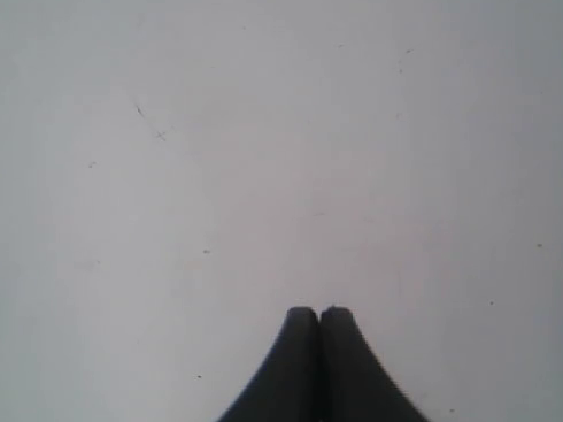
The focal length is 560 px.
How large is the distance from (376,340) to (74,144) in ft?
0.586

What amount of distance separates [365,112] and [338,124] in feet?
0.050

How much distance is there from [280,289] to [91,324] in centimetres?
9.4

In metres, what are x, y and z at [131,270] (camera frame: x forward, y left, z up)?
(0.285, 0.074, -0.029)

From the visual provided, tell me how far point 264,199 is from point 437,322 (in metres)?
0.105

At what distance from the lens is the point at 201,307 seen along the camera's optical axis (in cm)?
28.4

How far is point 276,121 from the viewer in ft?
0.931

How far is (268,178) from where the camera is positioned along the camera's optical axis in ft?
0.930

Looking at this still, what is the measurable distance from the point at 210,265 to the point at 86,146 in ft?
0.279

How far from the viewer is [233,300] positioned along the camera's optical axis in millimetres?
283

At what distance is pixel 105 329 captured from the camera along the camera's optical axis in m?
0.285

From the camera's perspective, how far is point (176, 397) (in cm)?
28.3

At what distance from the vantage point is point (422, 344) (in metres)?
0.279

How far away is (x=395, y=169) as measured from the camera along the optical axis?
281 millimetres

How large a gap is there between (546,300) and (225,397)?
0.165 metres

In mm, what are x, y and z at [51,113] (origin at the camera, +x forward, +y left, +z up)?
(288, 114, 49)

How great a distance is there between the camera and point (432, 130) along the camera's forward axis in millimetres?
281

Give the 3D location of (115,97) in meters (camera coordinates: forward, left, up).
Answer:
(0.287, 0.083, 0.057)
